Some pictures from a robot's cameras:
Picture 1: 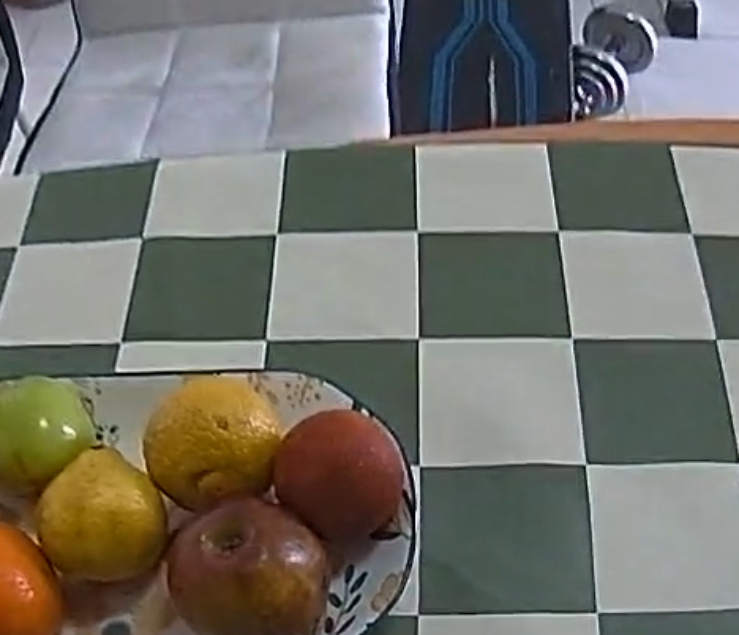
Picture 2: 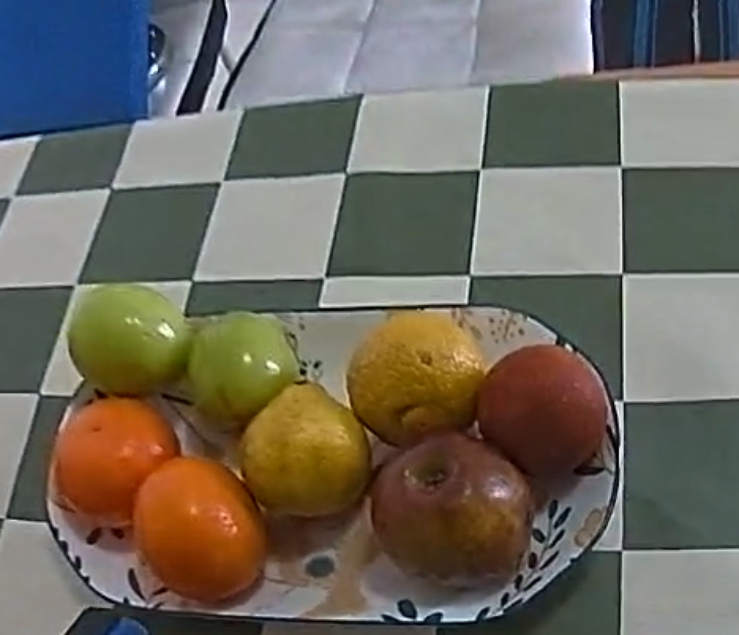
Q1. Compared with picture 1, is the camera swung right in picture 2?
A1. no

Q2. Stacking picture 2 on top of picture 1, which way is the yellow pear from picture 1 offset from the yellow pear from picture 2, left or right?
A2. left

